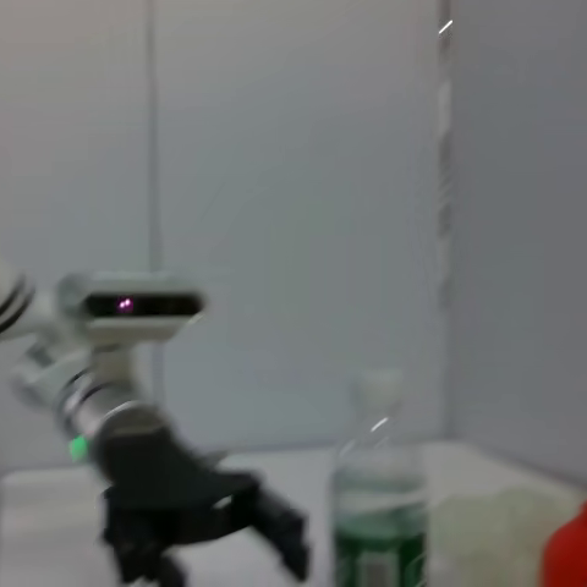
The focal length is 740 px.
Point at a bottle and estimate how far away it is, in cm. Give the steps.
Location: (379, 483)
Edge pixels: (333, 479), (424, 479)
Apparent size = 424 - 333 = 91 px
Real size ≈ 5.5 cm
Distance = focal length · real size / apparent size = 740 · 5.5 / 91 = 44.7 cm
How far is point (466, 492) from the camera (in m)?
0.798
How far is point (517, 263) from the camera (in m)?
0.902
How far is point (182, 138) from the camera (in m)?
0.912
